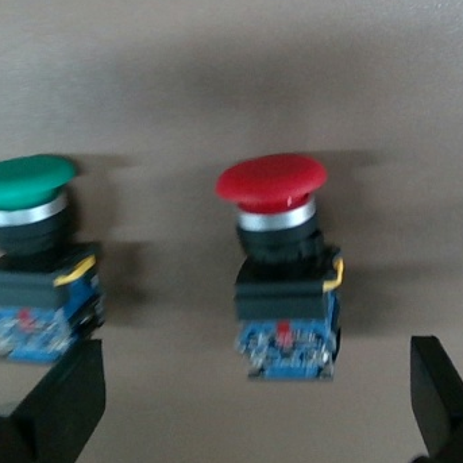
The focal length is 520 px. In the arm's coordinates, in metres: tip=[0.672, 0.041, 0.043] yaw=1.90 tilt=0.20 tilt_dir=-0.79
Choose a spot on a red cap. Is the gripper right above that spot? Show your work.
Red cap: pixel (271, 182)
Going straight down, the gripper lands at: (273, 310)
Error right in the image ≈ 0.000 m
Error up in the image ≈ 0.047 m
Image right, in the arm's axes = (cos(yaw), sin(yaw)) = (cos(1.90), sin(1.90)) = (-0.323, 0.946)
Image up, in the arm's axes = (-sin(yaw), cos(yaw)) = (-0.946, -0.323)
Move = error right × image right + error up × image up = 0.000 × (-0.323, 0.946) + 0.047 × (-0.946, -0.323) = (-0.044, -0.015) m
Target = tip + move = (0.672, 0.041) + (-0.044, -0.015) = (0.628, 0.026) m
Length of the move = √((-0.044)² + (-0.015)²) = 0.046 m
Lined up (within 0.02 m)? 0.046 ≥ 0.02, so no
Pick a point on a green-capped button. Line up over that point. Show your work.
Green-capped button: pixel (20, 182)
Going straight down, the gripper lands at: (273, 310)
Error right in the image ≈ -0.095 m
Error up in the image ≈ 0.045 m
Image right, in the arm's axes = (cos(yaw), sin(yaw)) = (cos(1.90), sin(1.90)) = (-0.323, 0.946)
Image up, in the arm's axes = (-sin(yaw), cos(yaw)) = (-0.946, -0.323)
Move = error right × image right + error up × image up = -0.095 × (-0.323, 0.946) + 0.045 × (-0.946, -0.323) = (-0.012, -0.104) m
Target = tip + move = (0.672, 0.041) + (-0.012, -0.104) = (0.660, -0.063) m
Length of the move = √((-0.012)² + (-0.104)²) = 0.105 m
Lined up before moving (within 0.02 m)? 0.105 ≥ 0.02, so no
